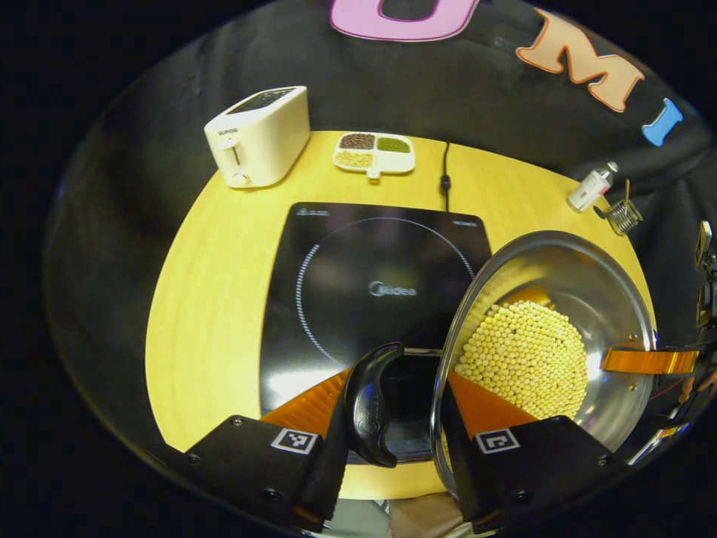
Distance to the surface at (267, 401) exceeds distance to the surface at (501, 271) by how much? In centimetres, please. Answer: 4.7 cm
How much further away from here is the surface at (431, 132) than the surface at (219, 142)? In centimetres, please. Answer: 17.5 cm
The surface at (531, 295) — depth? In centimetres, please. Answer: 17.9 cm
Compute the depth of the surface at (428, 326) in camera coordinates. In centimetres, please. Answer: 23.4 cm
